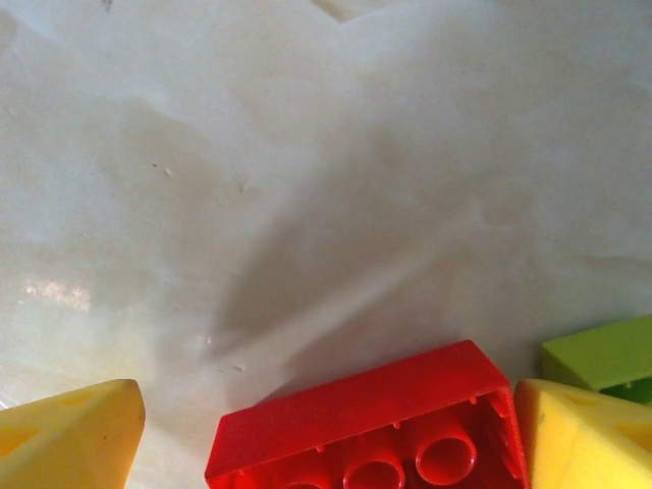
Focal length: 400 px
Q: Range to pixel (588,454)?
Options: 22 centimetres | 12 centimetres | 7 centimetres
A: 7 centimetres
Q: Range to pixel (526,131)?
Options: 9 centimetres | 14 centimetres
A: 9 centimetres
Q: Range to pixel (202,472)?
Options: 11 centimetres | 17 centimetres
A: 11 centimetres
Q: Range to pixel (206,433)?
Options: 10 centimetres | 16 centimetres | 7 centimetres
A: 10 centimetres
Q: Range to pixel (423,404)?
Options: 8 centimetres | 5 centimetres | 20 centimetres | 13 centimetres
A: 8 centimetres
